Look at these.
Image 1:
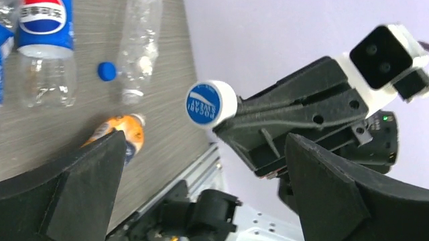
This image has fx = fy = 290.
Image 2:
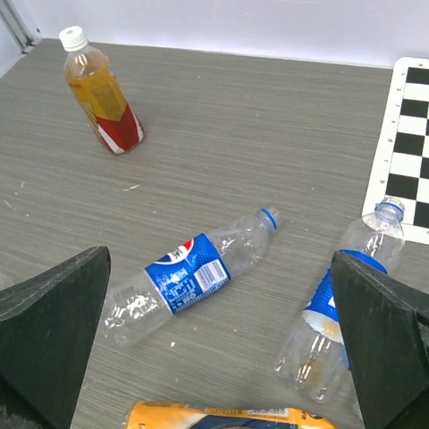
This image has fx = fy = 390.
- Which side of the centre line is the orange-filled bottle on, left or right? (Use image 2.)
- left
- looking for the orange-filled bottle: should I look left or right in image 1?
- left
